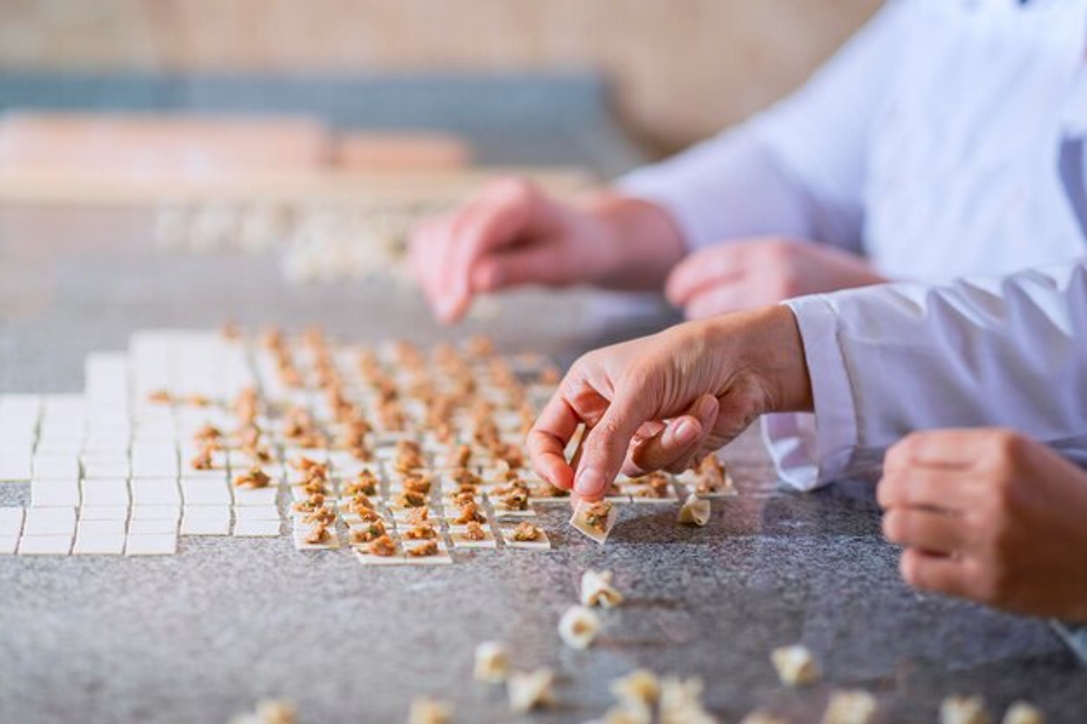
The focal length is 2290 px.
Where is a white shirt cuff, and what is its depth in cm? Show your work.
Pixel: (832, 407)
Edges: (810, 488), (823, 299)
Size in pixels = √((823 - 810)² + (488 - 299)²) = 189 px
True size ≈ 11.5 cm
Depth = focal length × true size / size in pixels = 2290 × 11.5 / 189 = 139.3 cm
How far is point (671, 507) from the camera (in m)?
1.39
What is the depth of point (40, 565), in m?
1.27
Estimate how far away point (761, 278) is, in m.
1.63
